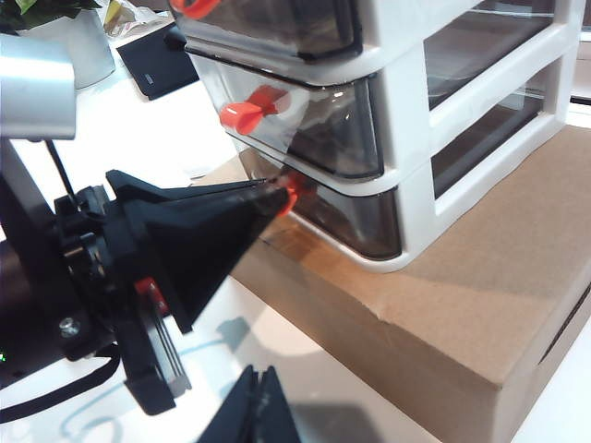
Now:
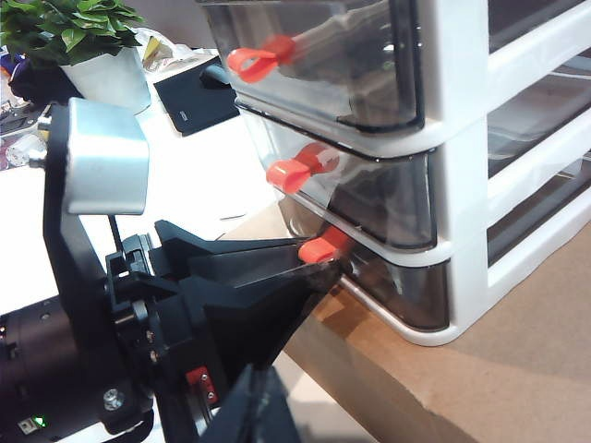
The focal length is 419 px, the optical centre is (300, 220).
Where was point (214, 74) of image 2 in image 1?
[178, 35]
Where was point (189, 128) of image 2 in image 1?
[155, 91]
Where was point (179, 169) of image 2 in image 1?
[147, 132]
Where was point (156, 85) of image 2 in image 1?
[119, 49]
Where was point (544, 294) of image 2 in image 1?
[489, 217]
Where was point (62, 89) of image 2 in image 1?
hidden
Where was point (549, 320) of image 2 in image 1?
[492, 238]
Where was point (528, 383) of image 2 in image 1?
[471, 291]
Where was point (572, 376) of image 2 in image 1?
[511, 282]
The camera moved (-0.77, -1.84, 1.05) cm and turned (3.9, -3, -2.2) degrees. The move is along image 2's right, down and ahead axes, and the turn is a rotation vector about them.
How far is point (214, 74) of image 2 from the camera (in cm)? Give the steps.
Same point in image 1: (178, 35)
Lens distortion: small
Corrected for the turn = (178, 35) rotated by (-3.9, 3, 2.2) degrees = (211, 66)
Disparity in y = 66 - 74 = -8 px, too small to triangulate
Depth ≈ 84.2 cm
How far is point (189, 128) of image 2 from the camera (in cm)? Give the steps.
Same point in image 1: (155, 91)
Lens distortion: small
Corrected for the turn = (155, 91) rotated by (-3.9, 3, 2.2) degrees = (186, 119)
Disparity in y = 119 - 128 = -9 px, too small to triangulate
Depth ≈ 73.0 cm
